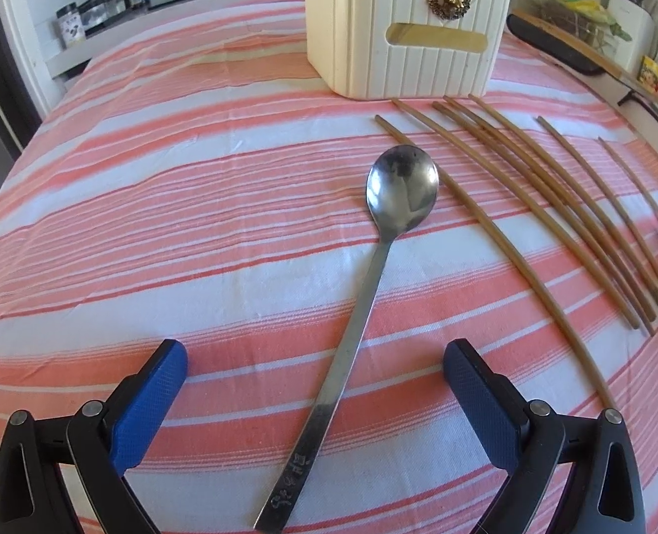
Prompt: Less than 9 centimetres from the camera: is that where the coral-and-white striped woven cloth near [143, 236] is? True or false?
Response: False.

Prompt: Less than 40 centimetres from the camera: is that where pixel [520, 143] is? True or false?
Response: True.

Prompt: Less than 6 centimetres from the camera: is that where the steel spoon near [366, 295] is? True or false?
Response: False.

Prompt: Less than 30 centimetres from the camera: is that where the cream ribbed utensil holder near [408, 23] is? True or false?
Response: True.

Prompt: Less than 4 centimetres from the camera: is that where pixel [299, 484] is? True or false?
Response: False.

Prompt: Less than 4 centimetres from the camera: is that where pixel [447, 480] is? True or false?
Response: False.

